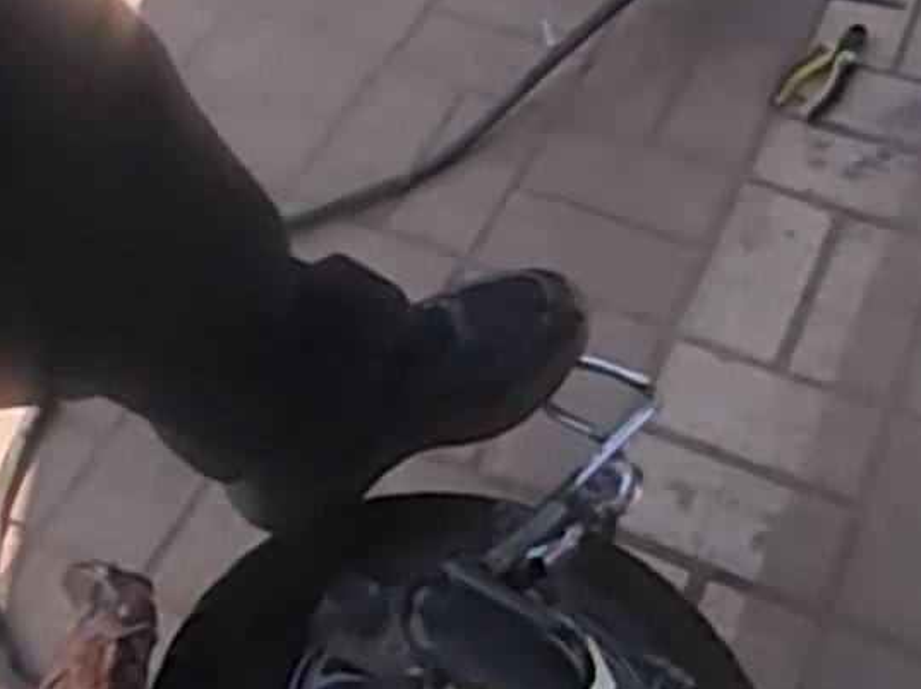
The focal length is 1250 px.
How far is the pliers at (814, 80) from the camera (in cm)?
127.4
